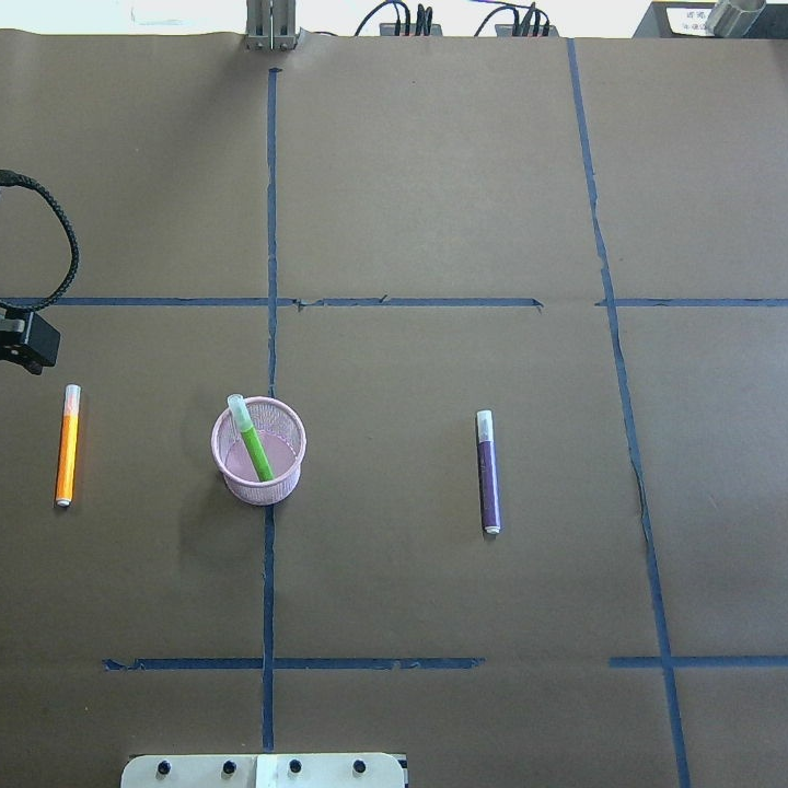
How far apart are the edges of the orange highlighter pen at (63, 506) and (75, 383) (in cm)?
13.7
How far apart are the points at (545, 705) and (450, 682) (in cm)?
9.3
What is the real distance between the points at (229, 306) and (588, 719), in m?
0.571
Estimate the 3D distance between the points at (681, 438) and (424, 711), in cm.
41.1
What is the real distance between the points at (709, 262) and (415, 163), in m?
0.375
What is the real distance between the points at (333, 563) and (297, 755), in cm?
18.4
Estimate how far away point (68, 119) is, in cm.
98.8
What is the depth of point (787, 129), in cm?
98.9
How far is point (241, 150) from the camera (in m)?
0.974
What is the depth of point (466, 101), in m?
1.004
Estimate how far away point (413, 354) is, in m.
0.880
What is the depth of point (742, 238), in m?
0.933
